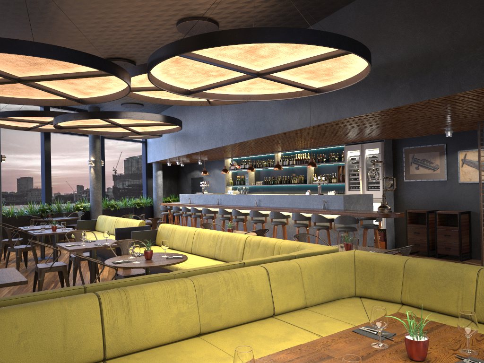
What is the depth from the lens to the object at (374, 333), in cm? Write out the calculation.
Edges: (354, 329), (393, 340)
Real span across the line of sight ~ 23.3 cm
Span in pixels = sqrt((393 - 354)**2 + (340 - 329)**2) = 41 px
Focal length ~ 420 px
Depth = focal length * real span / span in pixels = 420 * 23.3 / 41 = 238.7 cm
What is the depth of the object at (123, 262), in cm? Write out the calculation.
Edges: (112, 263), (131, 260)
Real span across the line of sight ~ 23.4 cm
Span in pixels = sqrt((131 - 112)**2 + (263 - 260)**2) = 19 px
Depth = focal length * real span / span in pixels = 420 * 23.4 / 19 = 517.3 cm
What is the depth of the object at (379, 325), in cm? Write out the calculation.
Edges: (379, 305), (379, 348)
Real span across the line of sight ~ 23.3 cm
Span in pixels = 348 - 305 = 43 px
Depth = focal length * real span / span in pixels = 420 * 23.3 / 43 = 227.6 cm
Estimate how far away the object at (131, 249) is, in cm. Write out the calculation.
Edges: (131, 240), (131, 257)
Real span across the line of sight ~ 22.1 cm
Span in pixels = 257 - 240 = 17 px
Depth = focal length * real span / span in pixels = 420 * 22.1 / 17 = 546.0 cm
